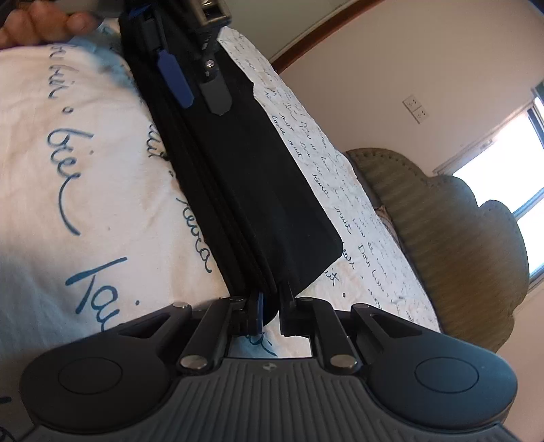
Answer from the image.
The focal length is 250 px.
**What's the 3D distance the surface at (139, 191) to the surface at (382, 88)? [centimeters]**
164.9 cm.

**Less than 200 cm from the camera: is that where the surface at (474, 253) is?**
Yes.

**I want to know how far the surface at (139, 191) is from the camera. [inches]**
4.4 in.

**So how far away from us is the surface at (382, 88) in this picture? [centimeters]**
129.6 cm.

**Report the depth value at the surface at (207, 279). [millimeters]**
120 mm.

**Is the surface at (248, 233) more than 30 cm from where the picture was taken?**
No.

